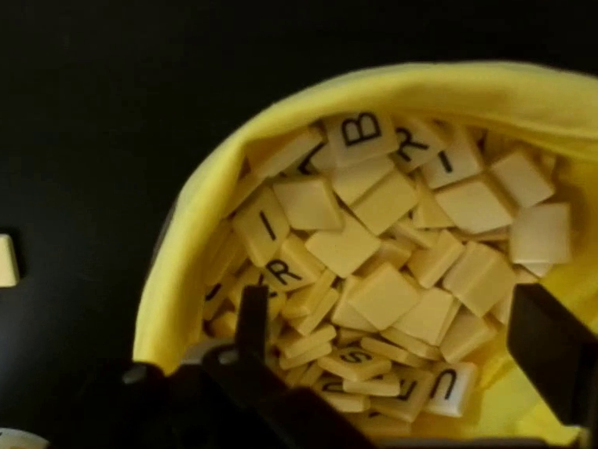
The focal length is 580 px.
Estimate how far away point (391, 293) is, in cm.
18.4
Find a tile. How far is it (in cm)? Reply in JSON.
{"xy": [475, 202], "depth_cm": 17.4}
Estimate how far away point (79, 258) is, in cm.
20.4
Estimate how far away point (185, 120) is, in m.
0.187
